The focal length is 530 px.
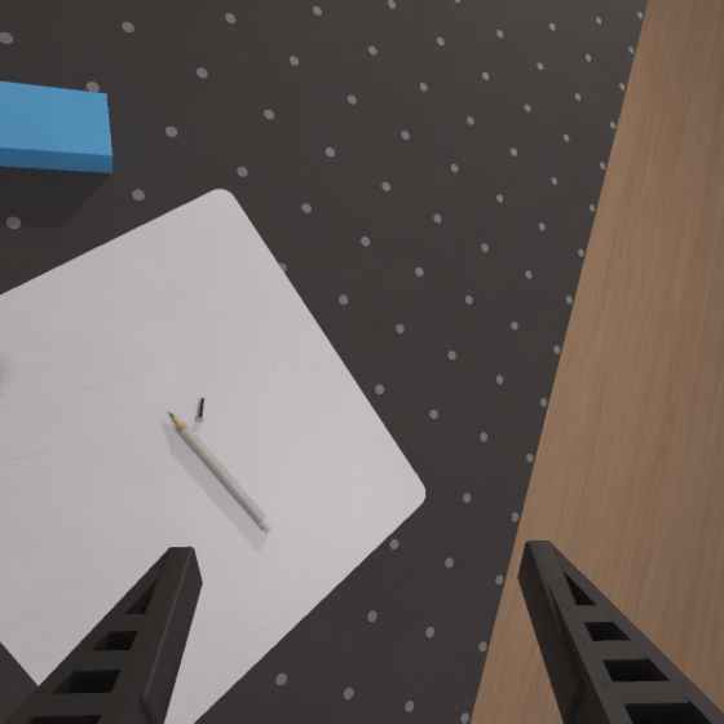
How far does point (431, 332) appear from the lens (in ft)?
1.610

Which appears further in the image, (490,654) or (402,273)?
(490,654)

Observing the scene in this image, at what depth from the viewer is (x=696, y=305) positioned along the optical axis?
203.2 cm

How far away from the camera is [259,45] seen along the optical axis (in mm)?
449

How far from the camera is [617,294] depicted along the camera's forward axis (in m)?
1.852

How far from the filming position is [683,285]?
2.012m

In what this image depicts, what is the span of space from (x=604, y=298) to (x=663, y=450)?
582 millimetres

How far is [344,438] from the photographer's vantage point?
442mm

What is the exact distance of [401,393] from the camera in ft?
1.543

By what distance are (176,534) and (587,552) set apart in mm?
1609

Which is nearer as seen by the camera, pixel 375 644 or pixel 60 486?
pixel 60 486

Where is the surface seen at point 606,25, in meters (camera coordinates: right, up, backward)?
(0.301, 0.413, -0.648)

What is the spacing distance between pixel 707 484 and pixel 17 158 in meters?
2.268

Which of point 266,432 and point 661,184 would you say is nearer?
point 266,432

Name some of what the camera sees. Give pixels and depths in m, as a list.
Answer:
- pen [223,475]: 0.390 m
- block [54,128]: 0.350 m

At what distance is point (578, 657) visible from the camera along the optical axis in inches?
3.75

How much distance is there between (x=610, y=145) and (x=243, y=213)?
18.10 inches

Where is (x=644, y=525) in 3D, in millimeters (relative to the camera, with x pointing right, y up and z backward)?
(954, -552, -1783)
